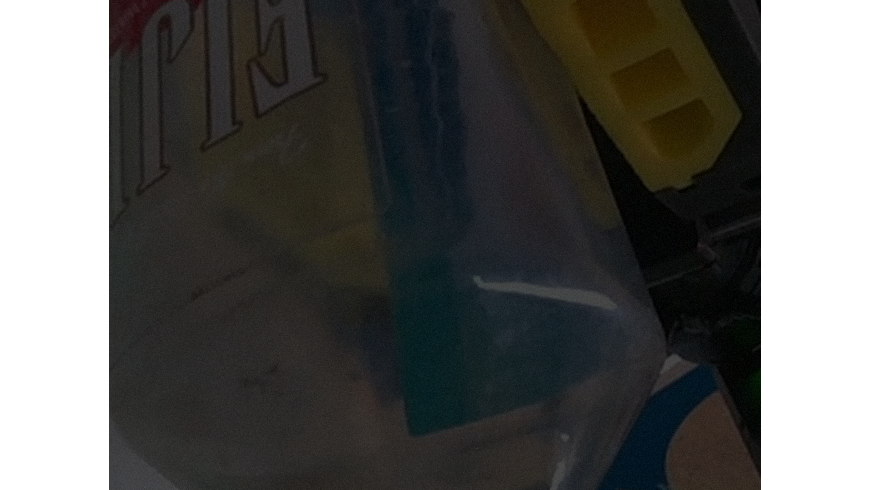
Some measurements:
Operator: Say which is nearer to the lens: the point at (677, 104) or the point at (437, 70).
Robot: It looks like the point at (437, 70) is nearer.
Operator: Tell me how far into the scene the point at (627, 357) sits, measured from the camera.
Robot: Roughly 0.087 m from the viewpoint.
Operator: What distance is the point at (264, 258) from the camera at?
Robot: Close to 0.081 m.
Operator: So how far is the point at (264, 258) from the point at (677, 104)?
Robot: Close to 0.073 m.
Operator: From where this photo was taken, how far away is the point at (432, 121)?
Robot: I'd say 0.084 m.
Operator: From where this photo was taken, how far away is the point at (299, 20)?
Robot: 0.090 m or so.
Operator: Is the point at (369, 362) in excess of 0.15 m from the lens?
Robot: no
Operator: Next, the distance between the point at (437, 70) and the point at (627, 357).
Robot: 0.036 m or so.
